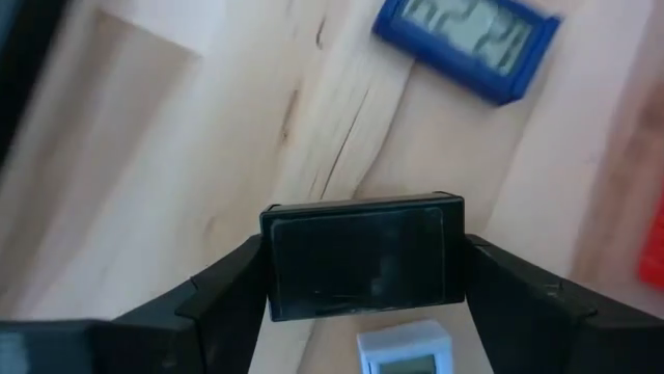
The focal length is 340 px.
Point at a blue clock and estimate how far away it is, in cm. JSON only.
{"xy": [464, 42], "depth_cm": 12.2}
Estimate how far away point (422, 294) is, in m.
0.099
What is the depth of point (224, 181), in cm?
12.9
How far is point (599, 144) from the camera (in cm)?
14.0
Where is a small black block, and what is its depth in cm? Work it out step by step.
Location: (362, 255)
Endpoints: (269, 264), (463, 248)
Apparent size = √((463 - 269)² + (264 - 248)²) = 195 px
Actual size ≈ 5.7 cm
Depth = focal length · actual size / apparent size = 340 · 5.7 / 195 = 9.9 cm
